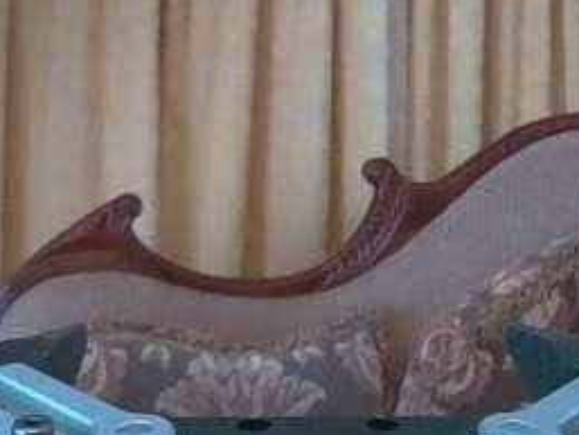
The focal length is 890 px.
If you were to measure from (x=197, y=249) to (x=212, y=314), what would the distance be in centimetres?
63.3

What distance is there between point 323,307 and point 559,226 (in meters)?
0.545

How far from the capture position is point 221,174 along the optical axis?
2445 millimetres

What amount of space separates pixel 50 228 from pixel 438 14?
1243mm

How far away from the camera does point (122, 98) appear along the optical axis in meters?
2.361

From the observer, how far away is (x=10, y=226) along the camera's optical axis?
235.6 cm

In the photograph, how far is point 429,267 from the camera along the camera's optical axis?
1973 mm

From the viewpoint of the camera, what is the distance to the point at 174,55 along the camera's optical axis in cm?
238.6

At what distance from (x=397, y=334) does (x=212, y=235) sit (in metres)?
0.751

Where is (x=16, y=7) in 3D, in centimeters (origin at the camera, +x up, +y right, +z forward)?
(55.6, -72.5, 228.8)

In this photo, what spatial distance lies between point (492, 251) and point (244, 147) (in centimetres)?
79.1

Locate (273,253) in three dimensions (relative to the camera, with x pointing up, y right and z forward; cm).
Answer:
(-9.7, -4.6, 250.6)

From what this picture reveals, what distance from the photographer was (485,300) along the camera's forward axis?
1.815 metres

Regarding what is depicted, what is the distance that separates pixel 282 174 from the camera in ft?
8.140

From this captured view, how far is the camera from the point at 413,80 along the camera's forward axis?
8.330ft

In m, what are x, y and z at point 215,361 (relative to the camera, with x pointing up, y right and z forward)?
(-0.269, -0.142, 1.700)

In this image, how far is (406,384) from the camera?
70.37 inches
